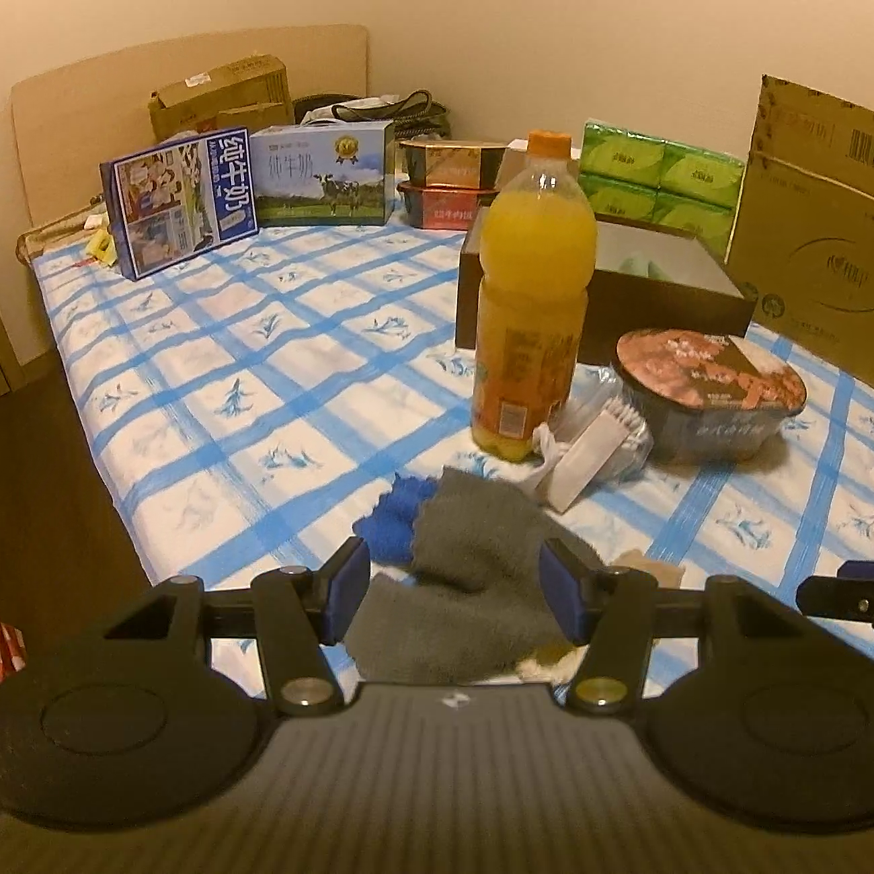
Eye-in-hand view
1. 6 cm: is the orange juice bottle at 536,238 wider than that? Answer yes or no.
yes
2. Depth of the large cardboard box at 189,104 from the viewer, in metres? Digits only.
1.069
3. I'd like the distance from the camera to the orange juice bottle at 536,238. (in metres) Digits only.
0.323
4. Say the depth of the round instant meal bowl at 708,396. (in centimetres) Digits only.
38.0
